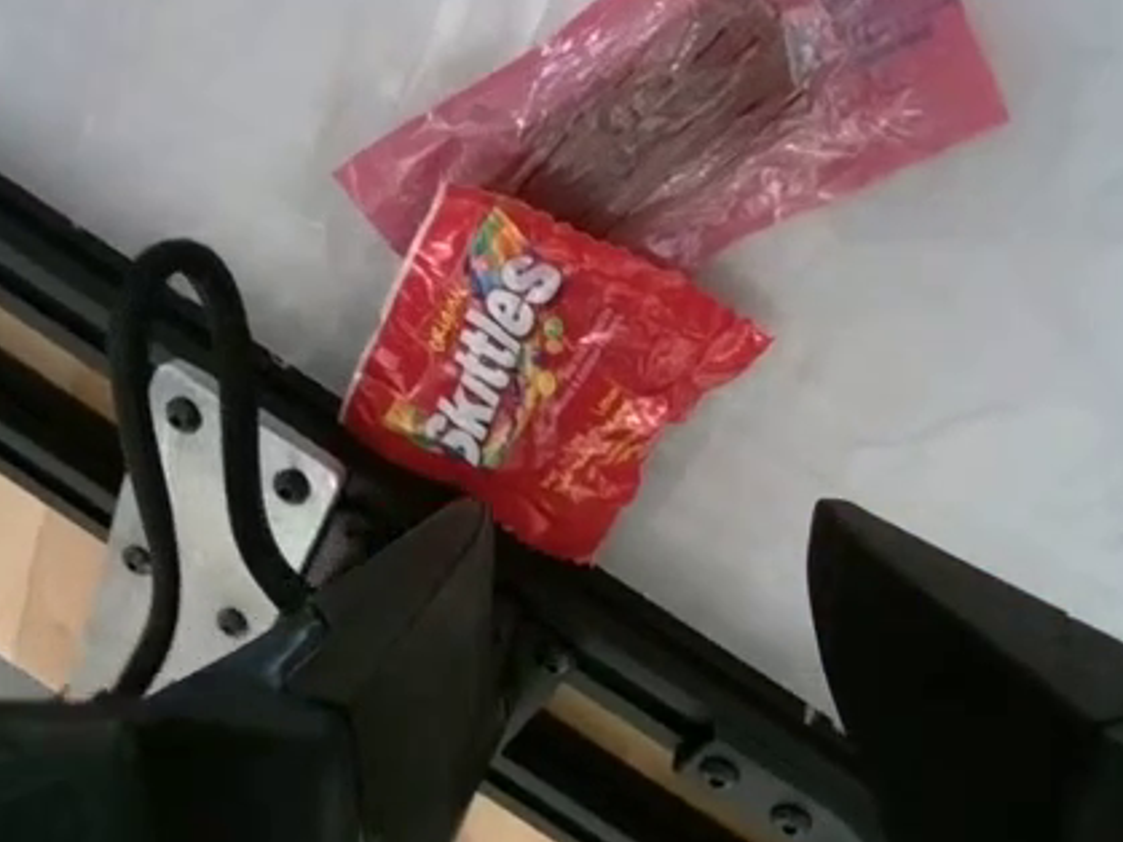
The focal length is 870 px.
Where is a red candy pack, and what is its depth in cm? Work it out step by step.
Location: (550, 347)
Edge pixels: (398, 282), (654, 438)
Span in pixels = √((654 - 398)² + (438 - 282)²) = 300 px
Physical span ≈ 6.1 cm
Distance from the camera = focal length × physical span / span in pixels = 870 × 6.1 / 300 = 17.7 cm
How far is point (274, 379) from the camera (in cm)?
20.8
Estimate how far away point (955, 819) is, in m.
0.07
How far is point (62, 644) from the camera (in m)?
0.30
